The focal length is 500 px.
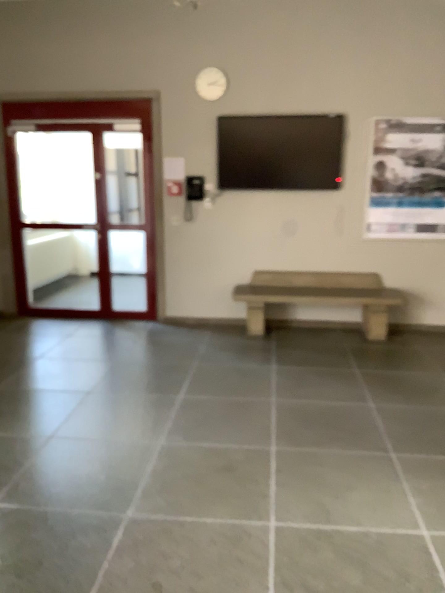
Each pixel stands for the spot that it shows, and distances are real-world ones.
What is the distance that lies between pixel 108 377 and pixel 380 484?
7.37 ft

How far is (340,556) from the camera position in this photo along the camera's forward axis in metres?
2.10

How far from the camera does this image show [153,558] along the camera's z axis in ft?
6.87

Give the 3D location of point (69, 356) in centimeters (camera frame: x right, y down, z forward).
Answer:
(-136, 60, 446)

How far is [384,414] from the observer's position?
3.36m

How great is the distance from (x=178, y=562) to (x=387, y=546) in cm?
90

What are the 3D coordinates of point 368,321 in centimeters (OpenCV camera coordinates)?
(145, 32, 491)

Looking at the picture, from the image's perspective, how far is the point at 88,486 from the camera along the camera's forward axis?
258 centimetres

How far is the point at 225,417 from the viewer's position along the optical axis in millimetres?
3330

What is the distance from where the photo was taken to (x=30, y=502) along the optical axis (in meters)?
2.45

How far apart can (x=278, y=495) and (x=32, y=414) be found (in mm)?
1779

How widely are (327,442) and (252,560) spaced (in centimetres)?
109

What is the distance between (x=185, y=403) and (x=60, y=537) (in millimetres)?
1430

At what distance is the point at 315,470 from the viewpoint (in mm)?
2719

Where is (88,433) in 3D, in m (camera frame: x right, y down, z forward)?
(-0.83, 0.89, 3.11)

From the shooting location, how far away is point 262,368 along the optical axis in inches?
166

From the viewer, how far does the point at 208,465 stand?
2766 millimetres
